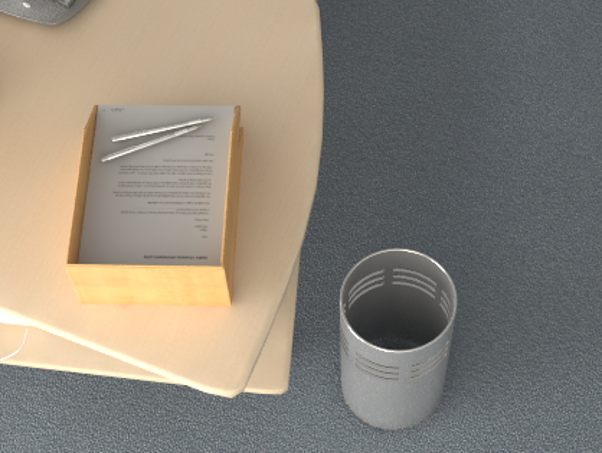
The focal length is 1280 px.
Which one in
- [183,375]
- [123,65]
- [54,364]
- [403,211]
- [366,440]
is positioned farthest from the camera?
[403,211]

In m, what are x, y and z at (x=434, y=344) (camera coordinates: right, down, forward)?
(0.23, 0.21, 2.24)

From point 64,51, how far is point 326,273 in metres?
0.84

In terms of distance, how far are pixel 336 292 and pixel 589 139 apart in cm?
67

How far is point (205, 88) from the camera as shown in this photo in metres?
2.07

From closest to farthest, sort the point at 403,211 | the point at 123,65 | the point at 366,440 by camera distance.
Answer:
the point at 123,65
the point at 366,440
the point at 403,211

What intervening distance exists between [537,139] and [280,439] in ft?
2.96

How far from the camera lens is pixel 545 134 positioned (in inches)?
113

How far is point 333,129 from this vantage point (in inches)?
115

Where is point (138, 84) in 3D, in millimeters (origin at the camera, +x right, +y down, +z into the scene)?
(-262, -227, 2080)

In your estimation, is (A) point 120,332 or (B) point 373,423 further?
(B) point 373,423

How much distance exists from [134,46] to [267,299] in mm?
518

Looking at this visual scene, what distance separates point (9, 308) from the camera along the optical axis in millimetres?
1884

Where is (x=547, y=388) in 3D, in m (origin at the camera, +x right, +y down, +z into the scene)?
(0.50, 0.33, 2.57)

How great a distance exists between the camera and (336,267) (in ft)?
8.96

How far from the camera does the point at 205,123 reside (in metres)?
1.95

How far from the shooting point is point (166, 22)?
84.4 inches

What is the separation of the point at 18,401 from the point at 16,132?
765 millimetres

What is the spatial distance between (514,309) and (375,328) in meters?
0.31

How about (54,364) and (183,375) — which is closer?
(183,375)

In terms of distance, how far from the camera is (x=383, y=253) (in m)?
2.33

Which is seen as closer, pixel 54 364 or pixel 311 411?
pixel 54 364

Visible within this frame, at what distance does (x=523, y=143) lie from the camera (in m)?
2.87
